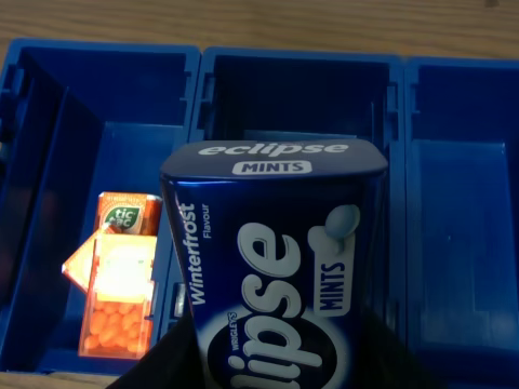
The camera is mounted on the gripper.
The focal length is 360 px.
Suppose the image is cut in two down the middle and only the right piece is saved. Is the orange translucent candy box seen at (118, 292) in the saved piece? no
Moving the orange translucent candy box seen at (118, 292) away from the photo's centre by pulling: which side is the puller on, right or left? left
